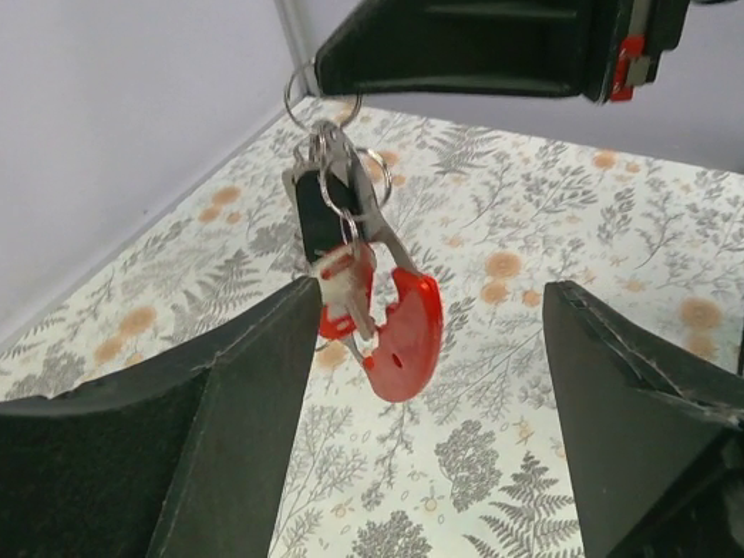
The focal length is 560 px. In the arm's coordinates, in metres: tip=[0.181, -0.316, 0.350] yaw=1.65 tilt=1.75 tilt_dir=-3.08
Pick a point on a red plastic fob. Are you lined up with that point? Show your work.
Red plastic fob: at (404, 333)
Spot straight below the gripper: below the picture
Gap right in the picture: about -0.013 m
Gap up in the picture: about 0.023 m
Picture right, in the arm's axes = (cos(yaw), sin(yaw)) = (cos(1.65), sin(1.65)) = (-0.079, 0.997)
Picture up, in the arm's axes = (-sin(yaw), cos(yaw)) = (-0.997, -0.079)
Move = gap right * picture right + gap up * picture up = -0.013 * (-0.079, 0.997) + 0.023 * (-0.997, -0.079) = (-0.022, -0.015) m
New position = tip + move = (0.181, -0.316) + (-0.022, -0.015) = (0.159, -0.331) m
Distance to move = sqrt((-0.022)^2 + (-0.015)^2) = 0.027 m
Lined up (within 0.02 m)? 0.027 >= 0.02, so no
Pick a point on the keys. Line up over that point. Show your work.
Keys: at (333, 209)
Spot straight below the gripper: below the picture
Gap right in the picture: about -0.031 m
Gap up in the picture: about 0.037 m
Picture right, in the arm's axes = (cos(yaw), sin(yaw)) = (cos(1.65), sin(1.65)) = (-0.079, 0.997)
Picture up, in the arm's axes = (-sin(yaw), cos(yaw)) = (-0.997, -0.079)
Move = gap right * picture right + gap up * picture up = -0.031 * (-0.079, 0.997) + 0.037 * (-0.997, -0.079) = (-0.034, -0.034) m
New position = tip + move = (0.181, -0.316) + (-0.034, -0.034) = (0.147, -0.350) m
Distance to move = sqrt((-0.034)^2 + (-0.034)^2) = 0.048 m
Already lined up (within 0.02 m)? 0.048 >= 0.02, so no
